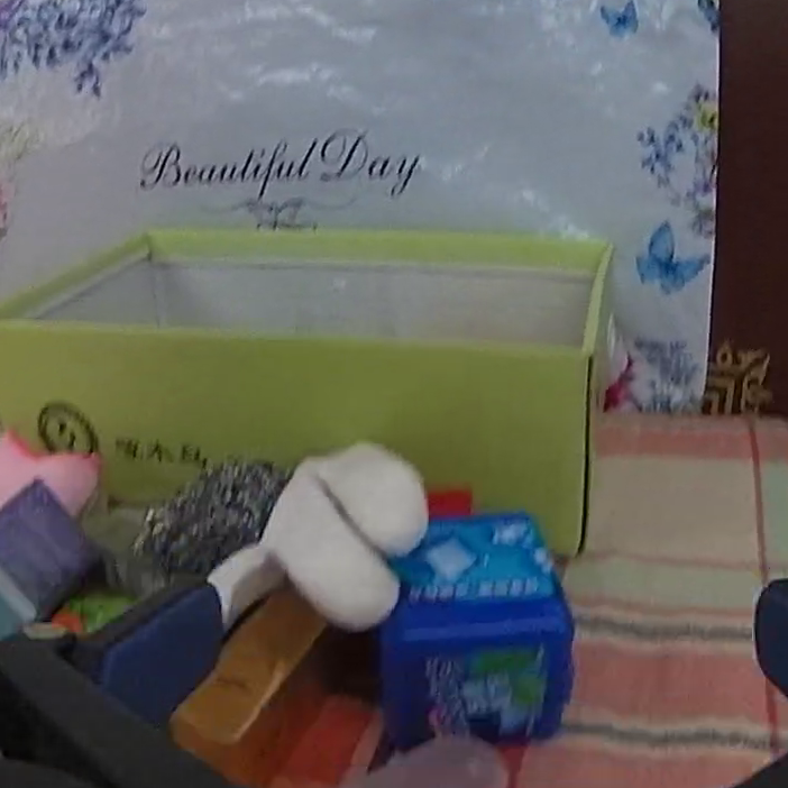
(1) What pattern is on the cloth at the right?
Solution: It has stripes in red, pink, cream and grey.
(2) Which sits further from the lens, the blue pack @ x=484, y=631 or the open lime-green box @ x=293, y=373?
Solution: The open lime-green box
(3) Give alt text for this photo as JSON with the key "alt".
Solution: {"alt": "A gripper's view of assorted small items on a patterned cloth, with an open container and a decorated backdrop behind them."}
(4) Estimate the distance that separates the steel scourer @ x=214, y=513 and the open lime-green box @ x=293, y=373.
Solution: 6.9 centimetres
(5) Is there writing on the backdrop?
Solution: Yes, it reads "Beautiful Day".
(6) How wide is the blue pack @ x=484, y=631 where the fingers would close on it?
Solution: 5.4 centimetres
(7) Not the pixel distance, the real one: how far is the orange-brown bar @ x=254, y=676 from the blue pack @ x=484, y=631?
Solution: 7.0 centimetres
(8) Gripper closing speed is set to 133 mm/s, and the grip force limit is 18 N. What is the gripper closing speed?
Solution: 133 mm/s
